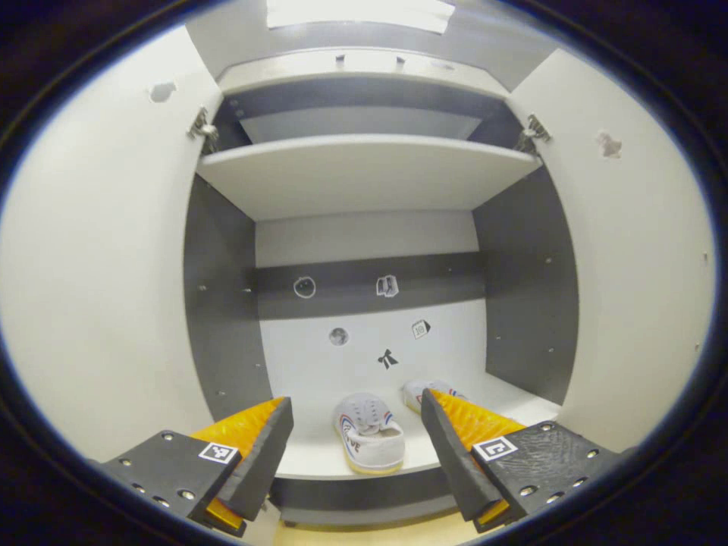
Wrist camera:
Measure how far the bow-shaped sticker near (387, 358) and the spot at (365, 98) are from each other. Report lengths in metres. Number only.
0.630
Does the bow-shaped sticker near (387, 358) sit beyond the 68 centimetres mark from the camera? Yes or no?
No
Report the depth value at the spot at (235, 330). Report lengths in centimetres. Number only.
36.7
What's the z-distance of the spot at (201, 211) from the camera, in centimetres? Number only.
28.4
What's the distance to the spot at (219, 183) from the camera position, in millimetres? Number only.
313
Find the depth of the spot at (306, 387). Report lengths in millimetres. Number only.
489
